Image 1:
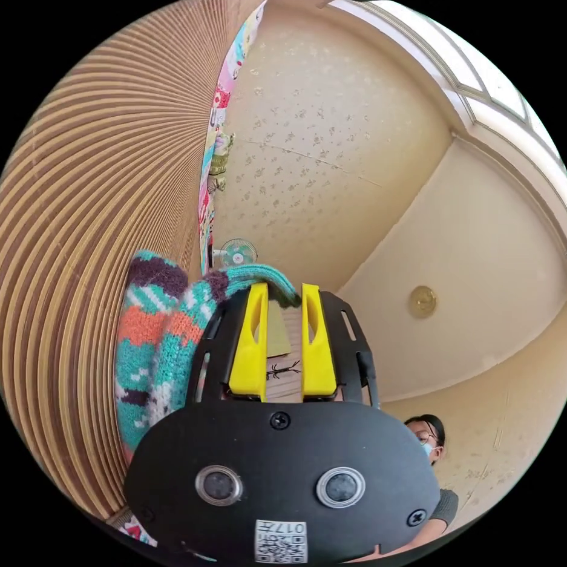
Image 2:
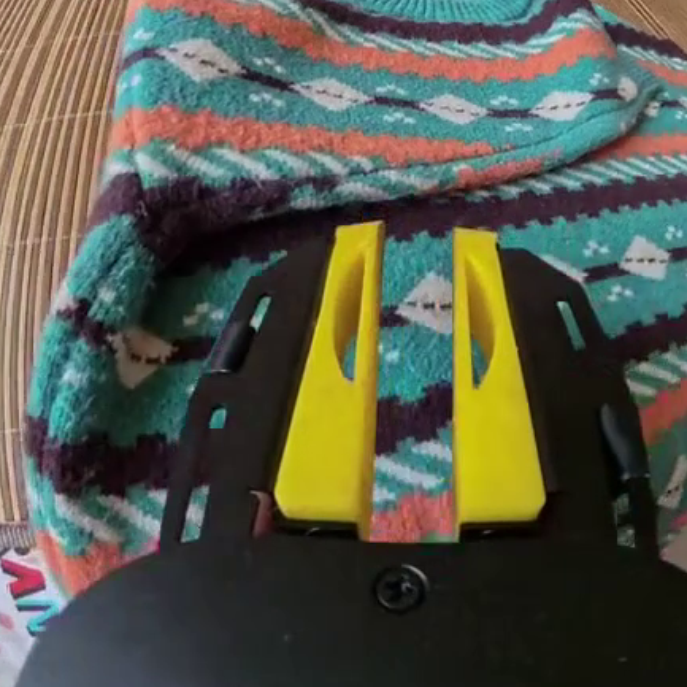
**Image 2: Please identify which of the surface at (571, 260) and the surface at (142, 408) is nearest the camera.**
surface at (142, 408)

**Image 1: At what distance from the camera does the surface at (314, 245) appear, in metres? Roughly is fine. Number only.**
2.8

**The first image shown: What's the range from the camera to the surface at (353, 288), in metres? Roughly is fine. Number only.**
3.8

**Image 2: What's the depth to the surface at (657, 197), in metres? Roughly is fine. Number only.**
0.3

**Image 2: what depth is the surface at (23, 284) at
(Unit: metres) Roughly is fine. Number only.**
0.3

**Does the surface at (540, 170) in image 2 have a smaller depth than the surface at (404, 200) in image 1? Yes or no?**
Yes.

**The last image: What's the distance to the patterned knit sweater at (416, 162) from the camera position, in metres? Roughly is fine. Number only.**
0.3

